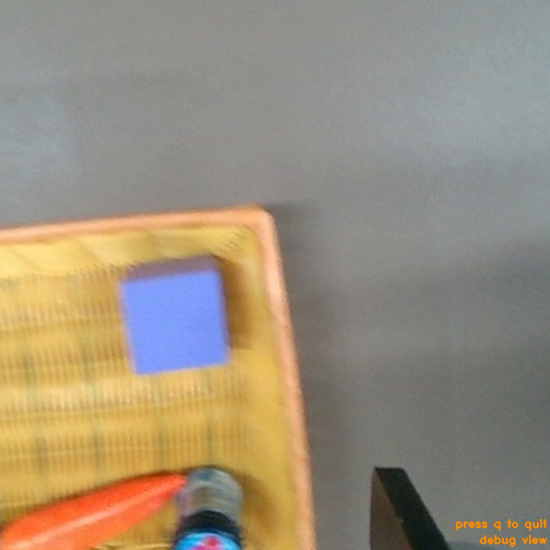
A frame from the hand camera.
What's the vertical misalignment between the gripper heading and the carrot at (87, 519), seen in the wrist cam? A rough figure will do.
down by 14 cm
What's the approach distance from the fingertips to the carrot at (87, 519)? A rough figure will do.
28 cm
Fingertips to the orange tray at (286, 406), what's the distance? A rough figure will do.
24 cm
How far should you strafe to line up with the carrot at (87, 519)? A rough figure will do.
left by 9 cm
